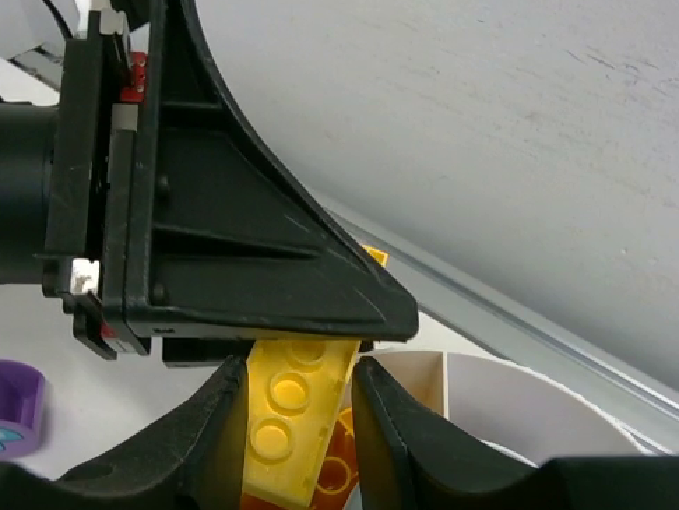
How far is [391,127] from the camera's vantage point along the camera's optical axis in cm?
36.1

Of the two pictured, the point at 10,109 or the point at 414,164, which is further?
the point at 414,164

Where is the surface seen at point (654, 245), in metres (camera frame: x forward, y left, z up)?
(0.293, -0.163, 0.005)

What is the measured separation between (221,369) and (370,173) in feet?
0.915

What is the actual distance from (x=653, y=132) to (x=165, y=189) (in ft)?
0.756

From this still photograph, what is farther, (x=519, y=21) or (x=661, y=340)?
(x=661, y=340)

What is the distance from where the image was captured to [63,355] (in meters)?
0.287

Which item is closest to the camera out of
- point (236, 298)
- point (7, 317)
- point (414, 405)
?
point (414, 405)

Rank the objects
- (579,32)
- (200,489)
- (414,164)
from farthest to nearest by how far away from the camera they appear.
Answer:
(414,164) > (579,32) > (200,489)

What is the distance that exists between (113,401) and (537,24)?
27.7cm

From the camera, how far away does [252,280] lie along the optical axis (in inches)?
5.65

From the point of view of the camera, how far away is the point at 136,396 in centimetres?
27.3

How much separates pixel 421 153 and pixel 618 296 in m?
0.144

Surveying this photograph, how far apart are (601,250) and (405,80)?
0.487 feet

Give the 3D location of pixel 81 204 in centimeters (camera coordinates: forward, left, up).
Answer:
(12.8, 6.1, 1.2)

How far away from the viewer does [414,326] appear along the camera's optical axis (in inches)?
6.23

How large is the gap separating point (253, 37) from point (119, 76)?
10.39 inches

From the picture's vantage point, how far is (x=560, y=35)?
26.6 centimetres

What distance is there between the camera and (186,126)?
0.153 m

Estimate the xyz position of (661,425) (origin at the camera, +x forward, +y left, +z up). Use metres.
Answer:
(0.298, -0.173, -0.092)

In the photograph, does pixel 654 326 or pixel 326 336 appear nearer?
pixel 326 336

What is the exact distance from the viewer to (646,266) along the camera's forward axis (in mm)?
303

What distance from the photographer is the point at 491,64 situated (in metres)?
0.296
